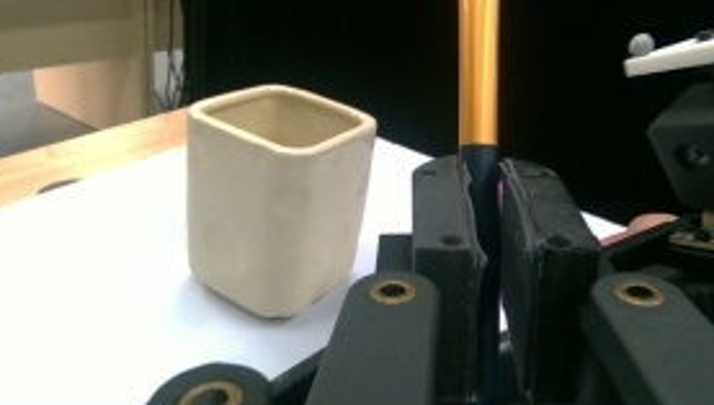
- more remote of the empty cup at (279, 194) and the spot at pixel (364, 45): spot at pixel (364, 45)
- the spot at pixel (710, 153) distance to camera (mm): 155
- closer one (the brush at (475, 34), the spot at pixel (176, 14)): brush at (475, 34)
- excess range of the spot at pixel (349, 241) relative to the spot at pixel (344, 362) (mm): 277
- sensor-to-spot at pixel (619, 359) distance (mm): 62
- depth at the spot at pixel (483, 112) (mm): 106
